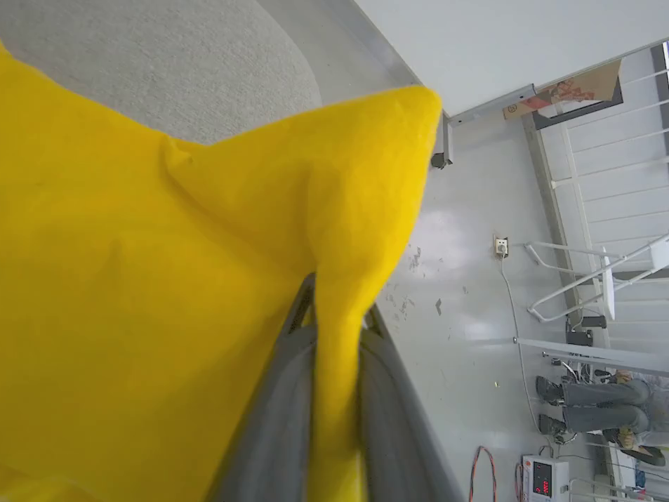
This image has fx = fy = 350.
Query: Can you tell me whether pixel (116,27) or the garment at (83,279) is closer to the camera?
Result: garment at (83,279)
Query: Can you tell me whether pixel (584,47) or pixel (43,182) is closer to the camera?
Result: pixel (43,182)
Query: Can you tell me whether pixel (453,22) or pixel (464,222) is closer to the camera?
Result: pixel (453,22)
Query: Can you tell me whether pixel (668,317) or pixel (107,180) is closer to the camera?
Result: pixel (107,180)
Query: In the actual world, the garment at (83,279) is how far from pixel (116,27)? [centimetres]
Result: 16.0
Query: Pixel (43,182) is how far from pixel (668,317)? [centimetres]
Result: 393.5
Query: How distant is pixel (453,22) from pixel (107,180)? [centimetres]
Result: 110.3
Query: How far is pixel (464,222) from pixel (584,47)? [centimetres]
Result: 69.5
